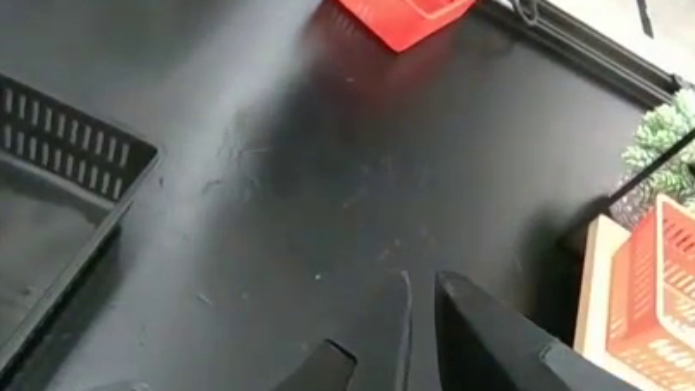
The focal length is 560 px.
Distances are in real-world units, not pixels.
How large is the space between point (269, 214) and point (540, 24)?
454 mm

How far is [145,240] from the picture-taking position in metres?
0.324

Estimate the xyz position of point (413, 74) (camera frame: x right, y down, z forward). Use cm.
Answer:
(6.1, -11.1, 51.7)

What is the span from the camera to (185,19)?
44.1cm

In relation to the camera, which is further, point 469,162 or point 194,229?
point 469,162

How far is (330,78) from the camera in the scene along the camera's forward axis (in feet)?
1.536

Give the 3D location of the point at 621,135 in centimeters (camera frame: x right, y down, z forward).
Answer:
(30.5, -6.7, 60.6)

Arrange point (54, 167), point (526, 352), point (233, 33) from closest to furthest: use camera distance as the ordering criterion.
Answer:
point (526, 352)
point (54, 167)
point (233, 33)

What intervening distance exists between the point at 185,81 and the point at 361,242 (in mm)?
167

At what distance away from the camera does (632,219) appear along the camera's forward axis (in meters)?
0.437

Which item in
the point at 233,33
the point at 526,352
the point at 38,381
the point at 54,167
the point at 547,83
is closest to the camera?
the point at 526,352

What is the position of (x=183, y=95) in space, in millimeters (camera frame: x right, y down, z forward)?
(-112, -69, 395)

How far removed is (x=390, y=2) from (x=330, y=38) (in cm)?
6.3

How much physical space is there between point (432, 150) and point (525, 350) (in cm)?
40.1

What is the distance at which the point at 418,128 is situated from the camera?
1.560ft

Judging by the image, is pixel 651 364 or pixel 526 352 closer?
pixel 526 352

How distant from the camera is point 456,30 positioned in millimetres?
595

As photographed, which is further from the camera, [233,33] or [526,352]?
[233,33]

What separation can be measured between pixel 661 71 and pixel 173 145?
2.000 feet

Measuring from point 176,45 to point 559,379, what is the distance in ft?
1.340

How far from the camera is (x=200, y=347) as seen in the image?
301mm

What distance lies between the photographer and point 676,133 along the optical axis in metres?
0.433

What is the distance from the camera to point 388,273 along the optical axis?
37.6cm
